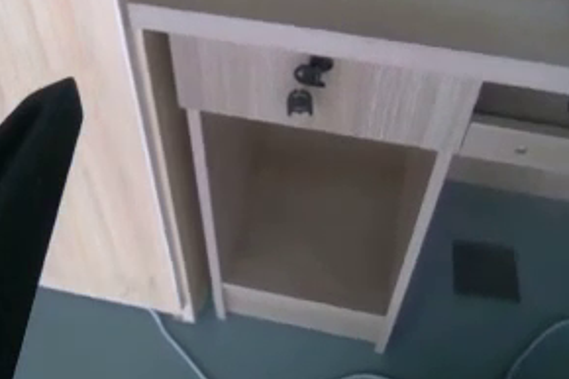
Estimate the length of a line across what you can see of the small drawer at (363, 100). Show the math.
True size ≈ 28.4 cm
Edge pixels: (175, 71), (469, 117)
Size in the image = sqrt((469 - 175)^2 + (117 - 71)^2) = 298 px
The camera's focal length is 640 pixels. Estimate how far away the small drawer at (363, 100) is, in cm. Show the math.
Depth = focal length * true size / size in the image = 640 * 28.4 / 298 = 61.0 cm
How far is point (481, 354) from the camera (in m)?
1.042
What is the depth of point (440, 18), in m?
0.556
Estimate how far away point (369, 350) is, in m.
1.043
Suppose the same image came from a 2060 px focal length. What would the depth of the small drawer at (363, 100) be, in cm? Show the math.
Depth = focal length * true size / size in the image = 2060 * 28.4 / 298 = 196.3 cm
